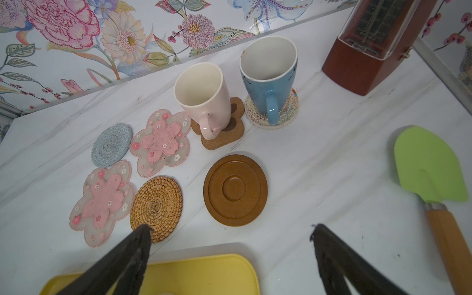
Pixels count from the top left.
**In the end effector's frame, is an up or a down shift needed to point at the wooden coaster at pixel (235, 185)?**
down

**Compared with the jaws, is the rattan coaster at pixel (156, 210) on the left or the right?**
left

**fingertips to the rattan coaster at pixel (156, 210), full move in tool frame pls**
5.1 inches left / 6.2 inches down / 6.1 inches forward

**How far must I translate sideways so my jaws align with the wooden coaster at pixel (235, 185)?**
0.5 inches right

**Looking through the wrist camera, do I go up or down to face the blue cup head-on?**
up

